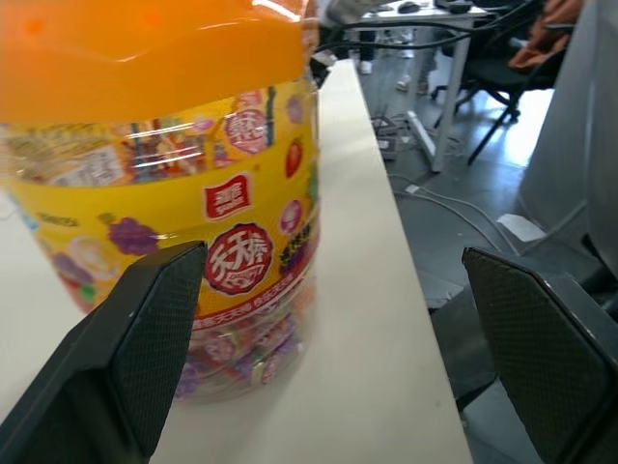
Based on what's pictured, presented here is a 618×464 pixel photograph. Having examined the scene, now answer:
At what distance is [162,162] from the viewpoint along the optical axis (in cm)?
10.5

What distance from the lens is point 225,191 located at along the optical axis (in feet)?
0.381

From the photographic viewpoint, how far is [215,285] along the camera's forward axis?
132 millimetres

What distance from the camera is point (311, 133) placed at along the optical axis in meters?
0.140

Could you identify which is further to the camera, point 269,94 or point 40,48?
point 269,94

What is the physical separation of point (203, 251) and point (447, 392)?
0.562ft

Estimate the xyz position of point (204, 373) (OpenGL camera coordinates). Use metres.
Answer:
(-0.047, -0.063, -0.170)

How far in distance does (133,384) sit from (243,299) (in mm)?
80

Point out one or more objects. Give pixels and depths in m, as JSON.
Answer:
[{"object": "jar", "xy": [194, 222], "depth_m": 0.117}]

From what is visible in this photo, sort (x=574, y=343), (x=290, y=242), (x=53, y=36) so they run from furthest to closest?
1. (x=290, y=242)
2. (x=53, y=36)
3. (x=574, y=343)

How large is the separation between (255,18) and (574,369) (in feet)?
0.354

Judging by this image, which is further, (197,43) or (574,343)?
(197,43)

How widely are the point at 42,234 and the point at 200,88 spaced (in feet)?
0.240

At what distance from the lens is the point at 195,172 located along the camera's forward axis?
0.109 meters

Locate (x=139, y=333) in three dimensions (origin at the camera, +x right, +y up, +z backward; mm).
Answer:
(-28, -17, -63)

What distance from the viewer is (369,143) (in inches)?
17.63

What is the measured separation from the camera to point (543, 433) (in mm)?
70

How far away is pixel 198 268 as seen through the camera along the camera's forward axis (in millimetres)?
93
